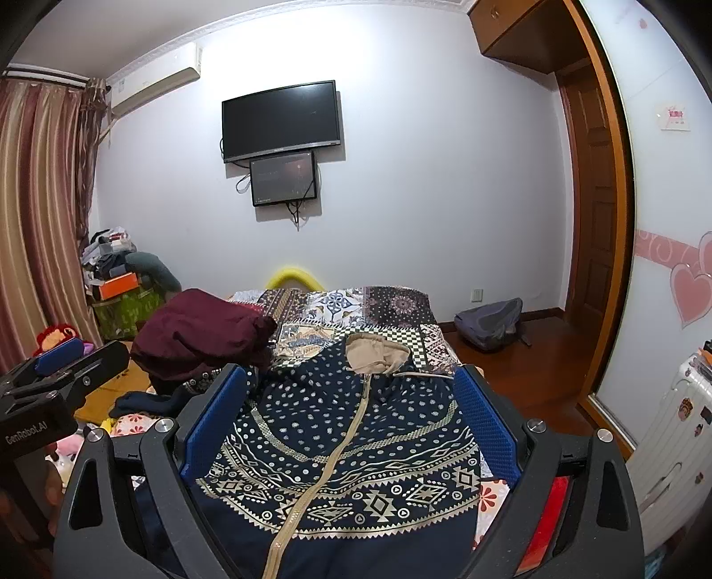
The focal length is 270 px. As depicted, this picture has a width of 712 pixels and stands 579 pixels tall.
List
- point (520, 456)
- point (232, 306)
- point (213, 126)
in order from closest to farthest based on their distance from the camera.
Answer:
point (520, 456)
point (232, 306)
point (213, 126)

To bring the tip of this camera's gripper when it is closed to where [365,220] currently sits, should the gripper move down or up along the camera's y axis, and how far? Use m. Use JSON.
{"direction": "up", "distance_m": 0.481}

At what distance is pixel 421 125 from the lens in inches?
55.80

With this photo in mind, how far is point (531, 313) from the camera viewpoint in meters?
1.82

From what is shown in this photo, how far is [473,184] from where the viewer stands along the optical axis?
5.037 feet

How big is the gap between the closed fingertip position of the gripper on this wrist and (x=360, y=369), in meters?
0.48

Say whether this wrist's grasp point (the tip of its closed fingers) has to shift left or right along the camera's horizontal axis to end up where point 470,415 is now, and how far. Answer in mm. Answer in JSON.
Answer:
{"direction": "right", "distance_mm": 49}

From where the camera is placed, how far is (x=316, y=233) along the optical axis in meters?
1.64

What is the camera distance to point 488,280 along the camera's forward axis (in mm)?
1743

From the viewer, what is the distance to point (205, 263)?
169.0cm

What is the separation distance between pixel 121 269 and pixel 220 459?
1.56 metres

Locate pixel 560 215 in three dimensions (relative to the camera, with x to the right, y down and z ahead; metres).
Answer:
(1.623, -0.601, 1.574)

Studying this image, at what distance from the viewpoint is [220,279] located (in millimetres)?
1729

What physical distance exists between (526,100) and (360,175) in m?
1.43

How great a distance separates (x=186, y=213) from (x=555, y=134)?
275.6cm

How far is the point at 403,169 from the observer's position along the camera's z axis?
151.5cm

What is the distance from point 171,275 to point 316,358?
5.172ft

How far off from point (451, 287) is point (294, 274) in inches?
40.64

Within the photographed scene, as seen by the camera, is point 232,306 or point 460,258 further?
point 460,258

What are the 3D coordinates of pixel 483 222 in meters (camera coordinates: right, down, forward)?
(0.899, -0.478, 1.613)

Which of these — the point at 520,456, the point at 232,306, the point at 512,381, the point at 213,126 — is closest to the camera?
the point at 520,456

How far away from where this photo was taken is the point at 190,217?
158.3cm

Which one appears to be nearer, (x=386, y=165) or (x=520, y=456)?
(x=520, y=456)

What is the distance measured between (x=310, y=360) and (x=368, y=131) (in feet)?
4.64

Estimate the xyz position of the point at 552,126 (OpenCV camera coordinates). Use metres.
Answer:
(1.555, -1.276, 1.348)

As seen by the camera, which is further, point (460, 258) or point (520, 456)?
point (460, 258)

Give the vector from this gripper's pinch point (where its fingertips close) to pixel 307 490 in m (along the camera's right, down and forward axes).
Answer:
(-0.049, 0.194, 0.133)
